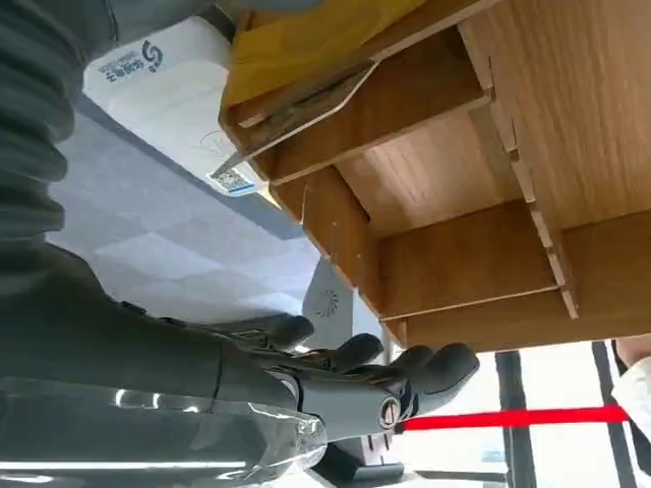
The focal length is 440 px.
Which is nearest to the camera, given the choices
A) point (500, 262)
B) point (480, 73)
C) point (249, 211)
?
point (480, 73)

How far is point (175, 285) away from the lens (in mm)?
2967

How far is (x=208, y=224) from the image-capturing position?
2129 mm

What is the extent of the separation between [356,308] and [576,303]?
1.20 m

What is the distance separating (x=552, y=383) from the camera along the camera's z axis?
316.9cm

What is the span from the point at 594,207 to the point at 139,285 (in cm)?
309.7

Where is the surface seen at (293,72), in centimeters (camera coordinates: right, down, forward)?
(-1.2, -6.5, 16.9)

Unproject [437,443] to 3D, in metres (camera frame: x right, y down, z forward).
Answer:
(0.924, 1.639, 3.514)

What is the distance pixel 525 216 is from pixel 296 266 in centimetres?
240.2

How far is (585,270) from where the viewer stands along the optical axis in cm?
21.3

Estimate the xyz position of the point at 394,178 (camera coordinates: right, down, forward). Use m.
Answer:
(0.037, -0.035, 0.234)

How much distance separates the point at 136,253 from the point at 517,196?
254.7cm

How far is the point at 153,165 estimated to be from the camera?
1708 mm

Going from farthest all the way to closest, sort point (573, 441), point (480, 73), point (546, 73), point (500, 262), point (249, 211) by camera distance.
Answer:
point (573, 441), point (249, 211), point (500, 262), point (546, 73), point (480, 73)

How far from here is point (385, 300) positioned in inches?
9.81

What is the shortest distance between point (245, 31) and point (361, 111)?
0.07 metres

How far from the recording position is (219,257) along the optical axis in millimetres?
2506

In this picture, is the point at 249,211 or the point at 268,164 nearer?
the point at 268,164

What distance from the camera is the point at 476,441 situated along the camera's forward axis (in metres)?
3.37

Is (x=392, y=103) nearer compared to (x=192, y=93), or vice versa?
(x=392, y=103)

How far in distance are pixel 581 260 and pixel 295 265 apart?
238.3 cm

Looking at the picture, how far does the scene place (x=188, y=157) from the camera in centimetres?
27.0
